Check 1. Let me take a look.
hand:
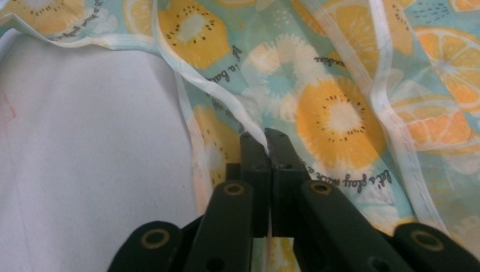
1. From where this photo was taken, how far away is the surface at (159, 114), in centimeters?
about 10.6 centimeters
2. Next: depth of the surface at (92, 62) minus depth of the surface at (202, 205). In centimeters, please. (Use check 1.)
about 3.2 centimeters
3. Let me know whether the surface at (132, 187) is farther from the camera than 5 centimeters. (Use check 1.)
yes
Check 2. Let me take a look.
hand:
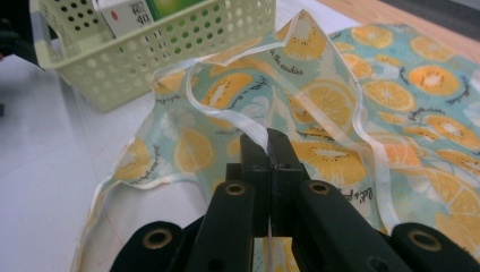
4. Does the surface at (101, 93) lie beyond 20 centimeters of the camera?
yes
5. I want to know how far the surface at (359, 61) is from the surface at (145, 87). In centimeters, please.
about 26.4 centimeters
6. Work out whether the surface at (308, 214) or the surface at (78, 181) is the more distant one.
the surface at (78, 181)
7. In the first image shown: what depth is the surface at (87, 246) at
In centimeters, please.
about 10.3 centimeters
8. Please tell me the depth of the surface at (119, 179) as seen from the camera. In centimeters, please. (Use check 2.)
about 24.3 centimeters
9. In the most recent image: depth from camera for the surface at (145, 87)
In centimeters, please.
about 31.2 centimeters
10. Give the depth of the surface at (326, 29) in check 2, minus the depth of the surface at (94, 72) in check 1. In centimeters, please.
23.5 centimeters
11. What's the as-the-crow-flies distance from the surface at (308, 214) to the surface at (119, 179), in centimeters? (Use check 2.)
about 22.6 centimeters
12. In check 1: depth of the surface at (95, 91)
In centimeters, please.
about 11.3 centimeters
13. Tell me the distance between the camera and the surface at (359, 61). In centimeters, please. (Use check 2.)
about 29.1 centimeters
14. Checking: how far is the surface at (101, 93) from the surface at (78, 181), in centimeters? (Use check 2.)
about 10.1 centimeters
